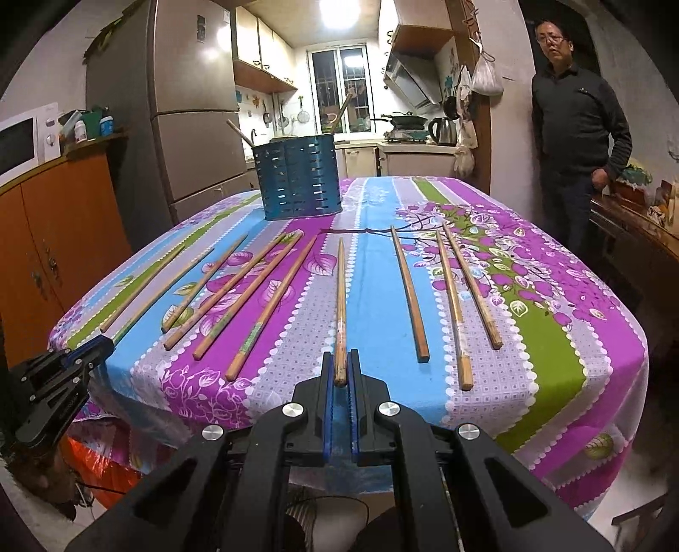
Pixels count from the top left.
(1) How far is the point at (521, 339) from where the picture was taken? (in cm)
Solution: 14.8 cm.
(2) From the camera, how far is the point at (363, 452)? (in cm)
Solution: 6.3 cm.
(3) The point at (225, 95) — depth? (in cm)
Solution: 91.9 cm.
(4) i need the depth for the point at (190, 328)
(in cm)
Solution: 20.5 cm.
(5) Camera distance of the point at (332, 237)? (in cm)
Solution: 34.2 cm.
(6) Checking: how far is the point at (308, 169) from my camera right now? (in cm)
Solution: 39.7 cm.
